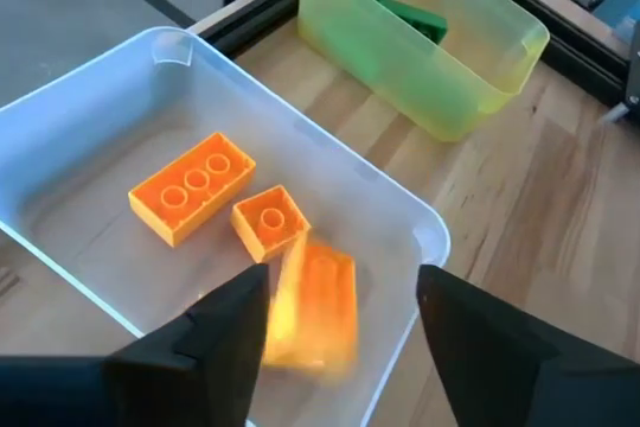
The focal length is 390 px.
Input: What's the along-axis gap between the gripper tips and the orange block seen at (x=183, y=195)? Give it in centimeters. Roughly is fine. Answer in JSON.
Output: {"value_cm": 10}
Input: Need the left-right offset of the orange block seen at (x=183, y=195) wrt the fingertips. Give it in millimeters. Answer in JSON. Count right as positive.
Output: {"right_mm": -80}
